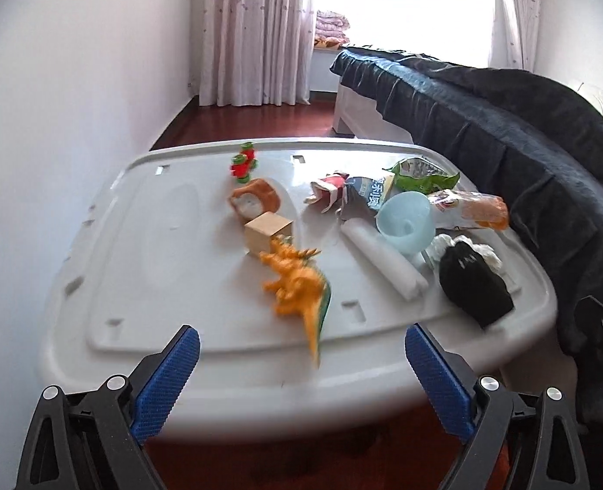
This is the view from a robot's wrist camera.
<question>Compared with the grey lid seen at x=163, y=256, is pixel x=96, y=304 closer to the camera? Answer in JSON.</question>
<answer>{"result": true}</answer>
<question>From this vantage point, how far off is pixel x=462, y=123 in meters? Answer in JSON.</question>
<answer>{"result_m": 0.445}</answer>
<question>How do pixel x=513, y=212 and pixel x=192, y=458 compare, which is closer to the camera? Answer in JSON.</question>
<answer>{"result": "pixel x=192, y=458"}</answer>
